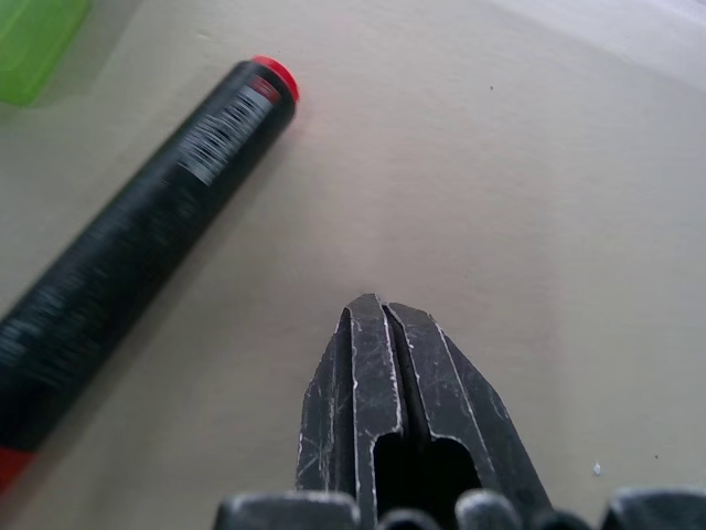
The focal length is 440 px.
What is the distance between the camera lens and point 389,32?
0.135 meters

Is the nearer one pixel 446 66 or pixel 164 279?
pixel 164 279

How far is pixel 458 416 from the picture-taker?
61 mm

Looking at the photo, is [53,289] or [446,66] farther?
[446,66]

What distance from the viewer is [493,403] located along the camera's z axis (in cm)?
6.5

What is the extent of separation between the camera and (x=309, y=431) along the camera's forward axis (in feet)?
0.200

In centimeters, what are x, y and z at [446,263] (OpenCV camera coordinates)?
(2.7, 0.0, 11.9)

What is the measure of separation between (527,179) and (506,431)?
95 millimetres

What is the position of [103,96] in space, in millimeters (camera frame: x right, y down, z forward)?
(-60, -41, 105)

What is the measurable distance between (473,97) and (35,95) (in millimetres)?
120

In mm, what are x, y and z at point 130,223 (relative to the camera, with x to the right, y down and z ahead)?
(-43, -8, 85)

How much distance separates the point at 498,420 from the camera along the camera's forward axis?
2.46 inches

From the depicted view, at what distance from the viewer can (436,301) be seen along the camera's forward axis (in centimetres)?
11.5

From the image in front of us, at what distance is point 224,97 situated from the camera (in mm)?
99

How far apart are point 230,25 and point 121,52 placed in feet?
0.095

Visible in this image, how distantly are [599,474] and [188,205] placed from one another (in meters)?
0.120

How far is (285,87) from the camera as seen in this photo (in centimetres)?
10.6

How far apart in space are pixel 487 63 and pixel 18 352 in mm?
149

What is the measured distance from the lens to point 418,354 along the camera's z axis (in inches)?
2.77

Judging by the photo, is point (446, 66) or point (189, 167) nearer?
point (189, 167)

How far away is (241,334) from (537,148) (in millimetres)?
109
